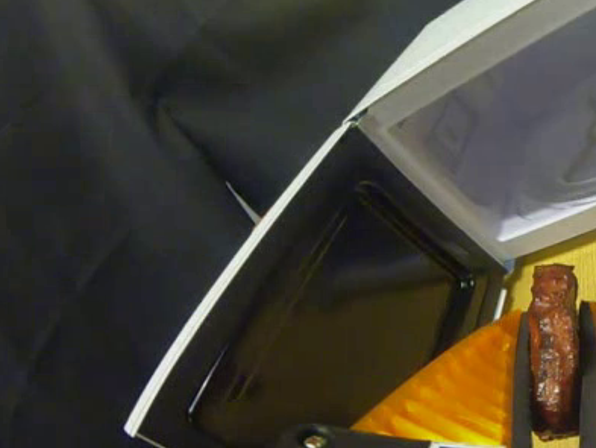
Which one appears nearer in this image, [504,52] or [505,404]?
[505,404]

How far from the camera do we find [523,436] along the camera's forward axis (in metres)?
0.08

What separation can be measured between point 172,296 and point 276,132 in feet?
1.44

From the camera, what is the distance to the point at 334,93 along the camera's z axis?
87.5 centimetres

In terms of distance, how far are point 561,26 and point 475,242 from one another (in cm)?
23.7

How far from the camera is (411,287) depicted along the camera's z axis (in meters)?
0.38

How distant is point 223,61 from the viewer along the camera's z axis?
37.22 inches

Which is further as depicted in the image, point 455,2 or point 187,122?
point 187,122

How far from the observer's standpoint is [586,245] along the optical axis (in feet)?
1.26

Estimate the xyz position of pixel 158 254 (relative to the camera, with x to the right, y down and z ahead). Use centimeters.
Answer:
(-29.9, 8.3, 100.7)

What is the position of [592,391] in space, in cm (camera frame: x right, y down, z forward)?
(5.6, 4.4, 8.8)

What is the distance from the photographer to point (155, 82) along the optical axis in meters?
1.05

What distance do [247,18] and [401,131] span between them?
621 millimetres

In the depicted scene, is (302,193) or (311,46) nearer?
(302,193)

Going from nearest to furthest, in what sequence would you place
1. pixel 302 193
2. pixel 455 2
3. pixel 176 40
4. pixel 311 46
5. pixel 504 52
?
pixel 504 52
pixel 302 193
pixel 455 2
pixel 311 46
pixel 176 40

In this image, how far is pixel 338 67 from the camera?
83.8 centimetres

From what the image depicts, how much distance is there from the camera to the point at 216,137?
105.8cm

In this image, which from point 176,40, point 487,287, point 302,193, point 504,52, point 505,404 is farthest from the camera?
point 176,40

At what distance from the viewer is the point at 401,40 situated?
29.51 inches

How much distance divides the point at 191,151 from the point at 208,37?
0.932ft

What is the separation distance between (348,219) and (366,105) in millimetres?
100

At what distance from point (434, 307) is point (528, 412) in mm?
305

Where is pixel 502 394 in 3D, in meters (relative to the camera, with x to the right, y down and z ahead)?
(0.039, 0.044, 0.098)
